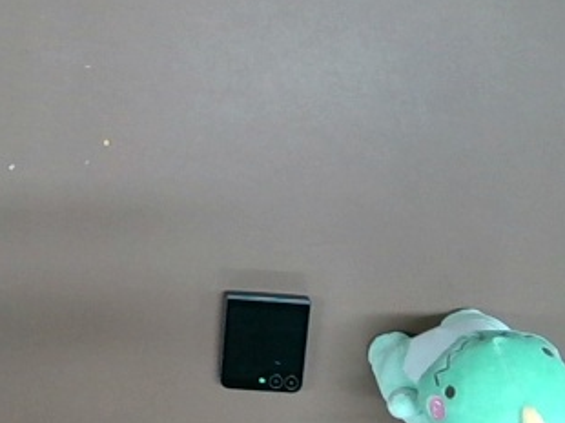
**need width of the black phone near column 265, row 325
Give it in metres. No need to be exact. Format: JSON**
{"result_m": 0.07}

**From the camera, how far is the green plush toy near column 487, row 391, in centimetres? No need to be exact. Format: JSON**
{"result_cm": 43}

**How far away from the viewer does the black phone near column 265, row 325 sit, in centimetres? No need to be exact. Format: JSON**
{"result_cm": 60}

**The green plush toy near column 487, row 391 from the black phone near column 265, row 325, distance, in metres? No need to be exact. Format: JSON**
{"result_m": 0.20}

